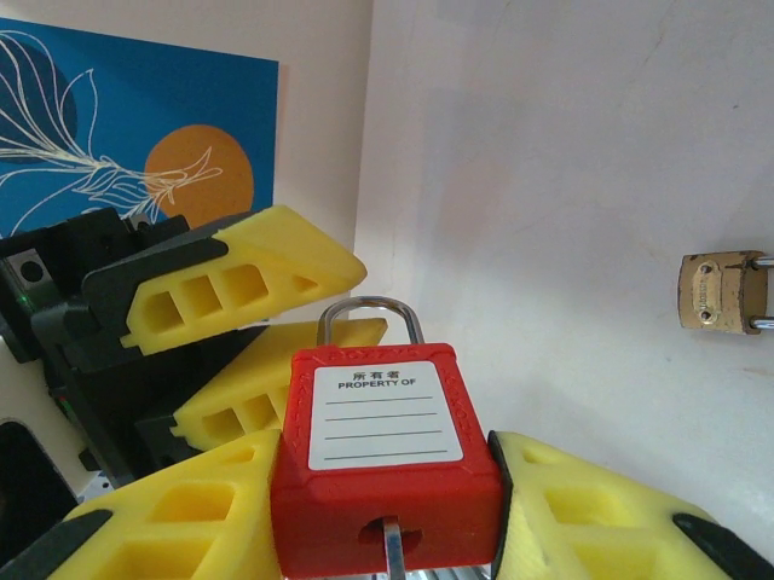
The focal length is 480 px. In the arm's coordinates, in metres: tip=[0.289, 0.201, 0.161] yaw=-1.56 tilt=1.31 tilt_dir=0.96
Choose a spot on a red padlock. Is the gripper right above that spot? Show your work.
Red padlock: at (385, 483)
Spot straight below the gripper: right of the picture
Gap right in the picture ≈ 0.017 m (measured parallel to the ground, though from here the point appears left of the landing spot)
Gap up in the picture ≈ 0.000 m
Picture right, in the arm's axes = (cos(yaw), sin(yaw)) = (cos(-1.56), sin(-1.56)) = (0.011, -1.000)
Picture up, in the arm's axes = (-sin(yaw), cos(yaw)) = (1.000, 0.011)
Move = gap right · picture right + gap up · picture up = 0.017 · (0.011, -1.000) + 0.000 · (1.000, 0.011) = (0.000, -0.017) m
Target = tip + move = (0.289, 0.201) + (0.000, -0.017) = (0.289, 0.184) m
Length of the move = √(0.000² + (-0.017)²) = 0.017 m
Lined up (within 0.02 m)? 0.017 < 0.02, so yes
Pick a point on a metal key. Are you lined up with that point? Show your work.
Metal key: at (391, 546)
Spot straight below the gripper: right of the picture
Gap right in the picture ≈ 0.018 m (measured parallel to the ground, though from here the point appears left of the landing spot)
Gap up in the picture ≈ -0.009 m
Picture right, in the arm's axes = (cos(yaw), sin(yaw)) = (cos(-1.56), sin(-1.56)) = (0.011, -1.000)
Picture up, in the arm's axes = (-sin(yaw), cos(yaw)) = (1.000, 0.011)
Move = gap right · picture right + gap up · picture up = 0.018 · (0.011, -1.000) + (-0.009) · (1.000, 0.011) = (-0.009, -0.018) m
Target = tip + move = (0.289, 0.201) + (-0.009, -0.018) = (0.280, 0.183) m
Length of the move = √((-0.009)² + (-0.018)²) = 0.02012 m
Lined up (within 0.02 m)? 0.02012 ≥ 0.02, so no
